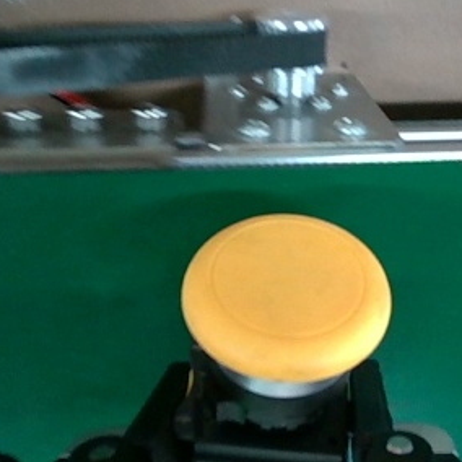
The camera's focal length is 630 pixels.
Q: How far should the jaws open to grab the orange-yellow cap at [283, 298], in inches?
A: 1.6 inches
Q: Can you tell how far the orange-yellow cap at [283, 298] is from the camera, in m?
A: 0.121 meters
